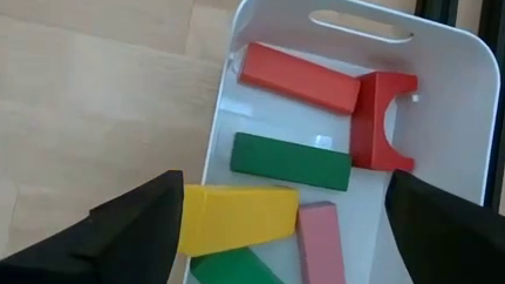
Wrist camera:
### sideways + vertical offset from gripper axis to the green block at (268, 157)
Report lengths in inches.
Aligning the claw with the green block at (268, 157) in the end effector's frame takes 0.1 inches to the left and 1.9 inches down.

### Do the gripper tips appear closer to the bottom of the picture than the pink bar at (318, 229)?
No.

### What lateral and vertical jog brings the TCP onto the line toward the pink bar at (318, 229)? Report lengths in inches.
Move 1.1 inches to the right and 3.6 inches down to align with the pink bar at (318, 229).

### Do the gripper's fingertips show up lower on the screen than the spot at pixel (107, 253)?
No.

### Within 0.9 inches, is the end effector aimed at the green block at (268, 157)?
No

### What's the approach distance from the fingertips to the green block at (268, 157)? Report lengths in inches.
Close to 4.5 inches.

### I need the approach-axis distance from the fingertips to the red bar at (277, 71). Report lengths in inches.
About 5.3 inches.

